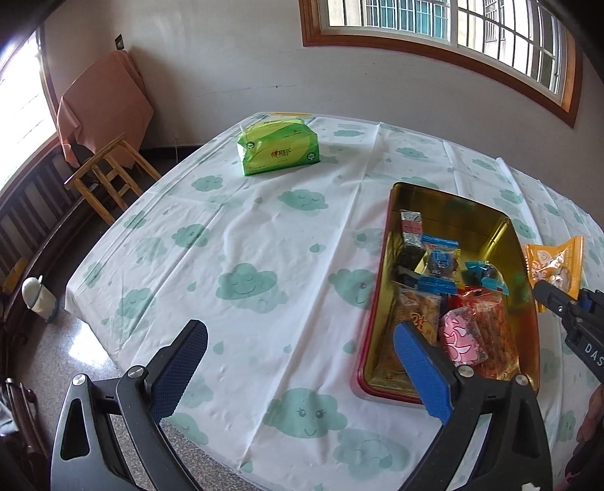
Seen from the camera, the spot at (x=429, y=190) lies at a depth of ten inches.
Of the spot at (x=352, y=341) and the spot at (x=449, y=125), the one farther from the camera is the spot at (x=449, y=125).
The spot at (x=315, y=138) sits fourteen inches from the camera.
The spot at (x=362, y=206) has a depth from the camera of twelve inches.
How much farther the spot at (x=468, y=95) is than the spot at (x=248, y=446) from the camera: twenty-one inches.
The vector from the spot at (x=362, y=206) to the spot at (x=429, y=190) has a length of four inches.
